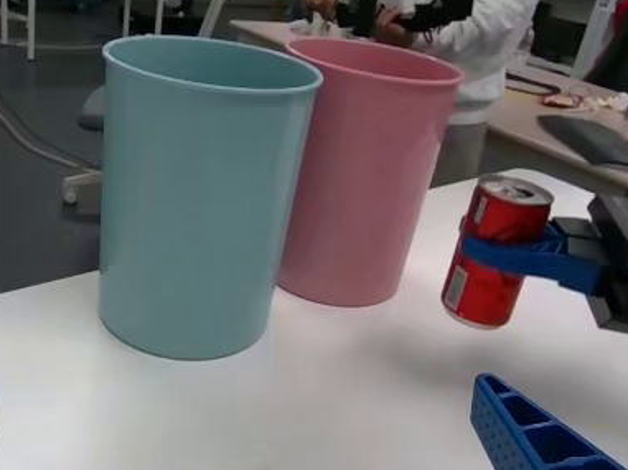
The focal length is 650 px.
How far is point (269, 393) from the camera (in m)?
0.440
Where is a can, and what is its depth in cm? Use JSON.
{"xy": [495, 206], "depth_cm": 41.7}
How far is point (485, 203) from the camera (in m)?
0.422
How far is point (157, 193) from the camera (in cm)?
39.7
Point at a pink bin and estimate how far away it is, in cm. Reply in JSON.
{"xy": [376, 134], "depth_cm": 48.2}
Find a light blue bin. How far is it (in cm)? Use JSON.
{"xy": [200, 170], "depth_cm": 38.5}
